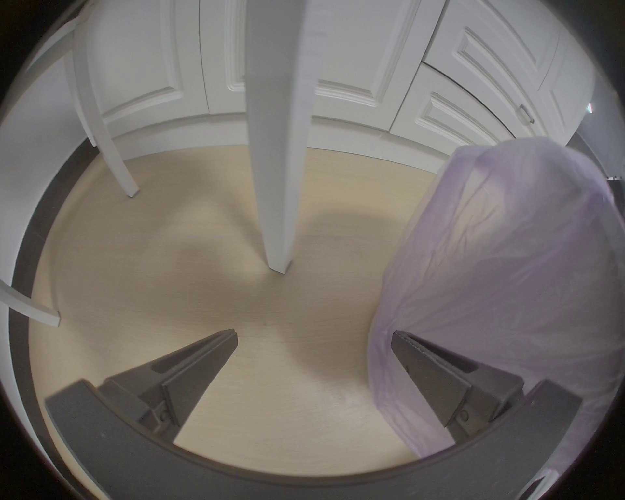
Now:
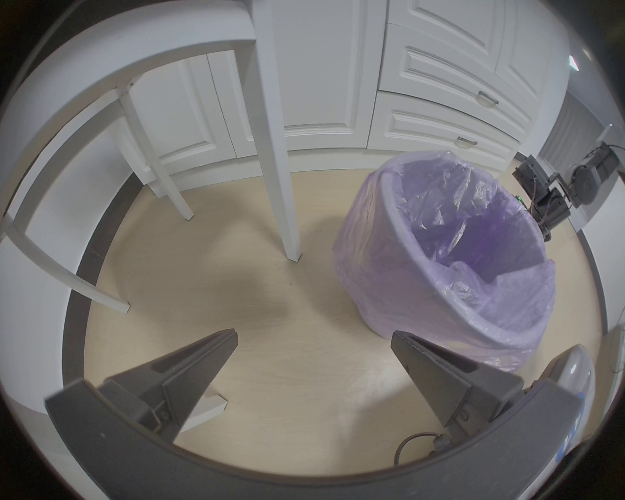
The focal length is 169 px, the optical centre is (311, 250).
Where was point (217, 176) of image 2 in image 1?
[181, 140]
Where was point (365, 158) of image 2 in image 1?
[383, 145]
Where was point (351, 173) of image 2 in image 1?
[362, 161]
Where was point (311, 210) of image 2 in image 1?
[306, 201]
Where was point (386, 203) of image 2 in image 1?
moved
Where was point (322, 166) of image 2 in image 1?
[326, 145]
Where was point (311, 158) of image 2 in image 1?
[313, 130]
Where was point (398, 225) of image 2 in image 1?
moved
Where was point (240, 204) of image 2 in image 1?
[203, 180]
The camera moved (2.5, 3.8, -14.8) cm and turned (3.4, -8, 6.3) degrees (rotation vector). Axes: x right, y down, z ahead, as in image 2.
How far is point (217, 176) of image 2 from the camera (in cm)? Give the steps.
In image 1: (181, 140)
Lens distortion: too large to triangulate
Depth by eye ~ 50.1 cm
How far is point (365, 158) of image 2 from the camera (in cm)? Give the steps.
In image 1: (383, 145)
Lens distortion: too large to triangulate
Depth by eye ~ 50.6 cm
